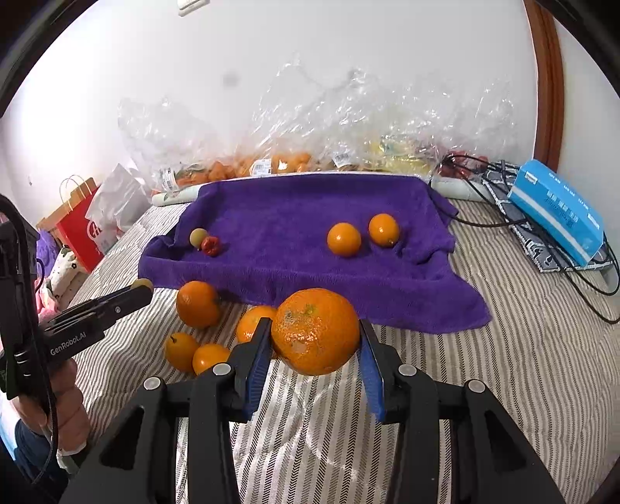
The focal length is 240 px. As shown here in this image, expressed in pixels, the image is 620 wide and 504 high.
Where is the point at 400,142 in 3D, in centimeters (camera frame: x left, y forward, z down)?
(-13.4, 32.2, -19.0)

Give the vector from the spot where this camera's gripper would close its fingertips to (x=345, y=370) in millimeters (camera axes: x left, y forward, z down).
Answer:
(-21, 29, 40)

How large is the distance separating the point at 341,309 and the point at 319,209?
23.5 centimetres

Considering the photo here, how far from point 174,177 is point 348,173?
341 millimetres

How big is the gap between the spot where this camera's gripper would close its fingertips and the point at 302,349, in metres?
0.036

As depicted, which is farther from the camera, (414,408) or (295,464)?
(295,464)

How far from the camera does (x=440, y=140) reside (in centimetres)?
28.5

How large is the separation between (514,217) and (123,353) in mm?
499

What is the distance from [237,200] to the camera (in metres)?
0.365

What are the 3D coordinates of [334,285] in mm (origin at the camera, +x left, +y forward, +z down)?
(-15, 178, 16)

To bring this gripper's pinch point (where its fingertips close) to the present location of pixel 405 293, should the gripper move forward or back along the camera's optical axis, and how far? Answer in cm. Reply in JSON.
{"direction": "forward", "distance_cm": 3.5}

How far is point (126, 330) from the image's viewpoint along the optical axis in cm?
20.7

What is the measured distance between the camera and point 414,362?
154mm

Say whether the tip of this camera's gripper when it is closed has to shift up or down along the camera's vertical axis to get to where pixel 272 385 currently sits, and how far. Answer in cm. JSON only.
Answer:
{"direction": "down", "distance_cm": 5.1}

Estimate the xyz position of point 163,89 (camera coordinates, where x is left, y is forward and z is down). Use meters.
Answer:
(0.385, 0.393, -0.445)

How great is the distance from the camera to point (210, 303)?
190mm

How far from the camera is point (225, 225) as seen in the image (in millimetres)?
328

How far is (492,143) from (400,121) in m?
0.213

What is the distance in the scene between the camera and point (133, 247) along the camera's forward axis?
1.150 feet

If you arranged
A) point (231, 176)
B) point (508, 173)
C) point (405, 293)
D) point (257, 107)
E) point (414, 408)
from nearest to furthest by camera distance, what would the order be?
point (414, 408)
point (405, 293)
point (508, 173)
point (257, 107)
point (231, 176)

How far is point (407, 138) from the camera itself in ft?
1.045

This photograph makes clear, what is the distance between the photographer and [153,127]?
0.321 m

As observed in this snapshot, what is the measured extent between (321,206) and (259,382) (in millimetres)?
276

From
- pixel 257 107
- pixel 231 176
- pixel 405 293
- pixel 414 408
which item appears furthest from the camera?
pixel 231 176

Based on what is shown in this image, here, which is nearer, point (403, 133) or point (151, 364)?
point (151, 364)

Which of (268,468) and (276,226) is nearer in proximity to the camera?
(268,468)

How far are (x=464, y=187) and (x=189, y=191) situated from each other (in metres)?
0.493
